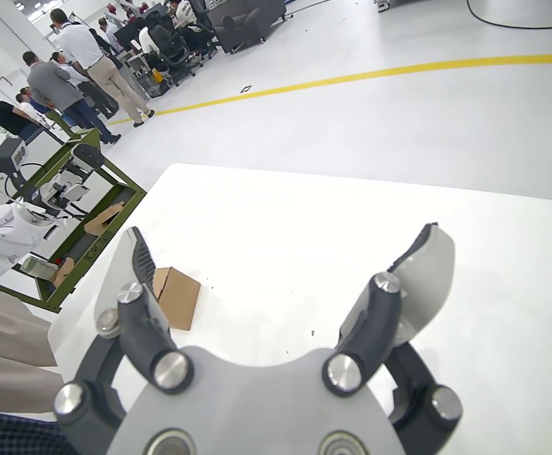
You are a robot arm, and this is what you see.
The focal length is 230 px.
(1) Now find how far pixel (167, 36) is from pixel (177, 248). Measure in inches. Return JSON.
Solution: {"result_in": 166.1}
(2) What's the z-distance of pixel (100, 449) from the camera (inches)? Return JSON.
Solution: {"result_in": 2.1}
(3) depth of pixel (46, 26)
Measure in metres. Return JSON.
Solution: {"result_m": 3.685}
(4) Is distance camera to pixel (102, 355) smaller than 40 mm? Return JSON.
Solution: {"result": false}
